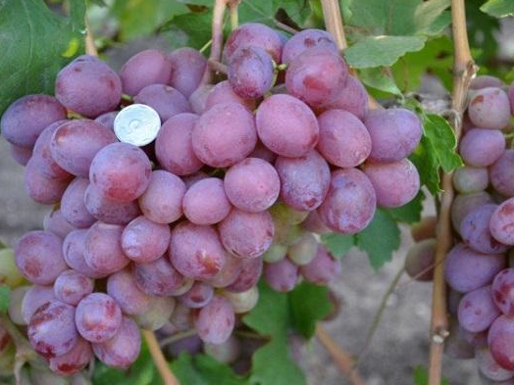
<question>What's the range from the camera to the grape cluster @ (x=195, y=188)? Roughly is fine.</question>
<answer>roughly 596 millimetres</answer>
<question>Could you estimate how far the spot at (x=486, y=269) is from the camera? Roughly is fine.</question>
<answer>roughly 682 millimetres</answer>
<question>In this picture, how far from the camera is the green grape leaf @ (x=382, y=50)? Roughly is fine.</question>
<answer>roughly 637 millimetres</answer>
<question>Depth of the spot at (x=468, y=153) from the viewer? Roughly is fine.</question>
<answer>roughly 702 millimetres</answer>
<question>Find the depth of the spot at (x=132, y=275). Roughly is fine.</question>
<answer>roughly 637 millimetres</answer>
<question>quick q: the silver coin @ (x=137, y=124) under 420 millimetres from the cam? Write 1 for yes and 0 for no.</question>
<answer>0</answer>
